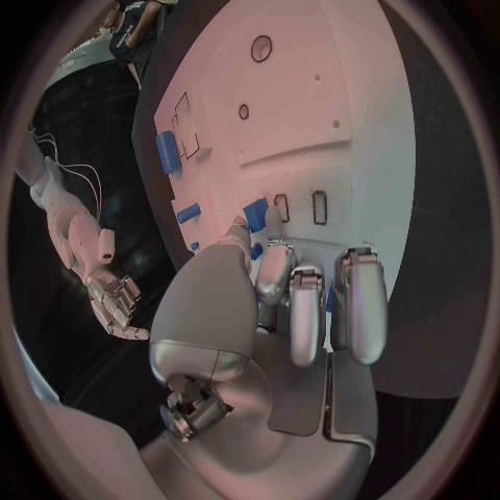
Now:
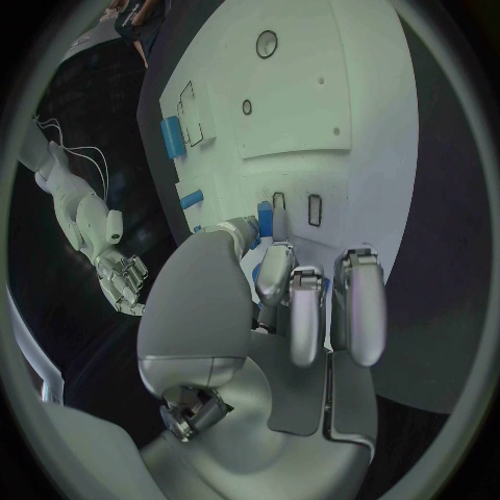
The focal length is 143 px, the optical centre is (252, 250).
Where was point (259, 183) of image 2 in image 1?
[260, 188]
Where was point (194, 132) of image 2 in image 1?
[189, 144]
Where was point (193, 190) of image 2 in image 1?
[189, 203]
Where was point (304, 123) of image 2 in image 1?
[303, 120]
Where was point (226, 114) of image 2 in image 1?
[222, 122]
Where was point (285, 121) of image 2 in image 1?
[284, 120]
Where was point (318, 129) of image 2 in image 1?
[318, 124]
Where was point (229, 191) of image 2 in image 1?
[227, 201]
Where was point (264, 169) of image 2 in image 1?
[263, 173]
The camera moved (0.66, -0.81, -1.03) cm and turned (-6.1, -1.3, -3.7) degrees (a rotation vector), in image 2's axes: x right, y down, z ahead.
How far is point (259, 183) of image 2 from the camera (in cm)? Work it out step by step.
Match in image 1: (260, 188)
Lens distortion: too large to triangulate
Depth ≈ 14.2 cm
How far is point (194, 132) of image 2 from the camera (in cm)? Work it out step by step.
Match in image 1: (189, 144)
Lens distortion: too large to triangulate
Depth ≈ 15.5 cm
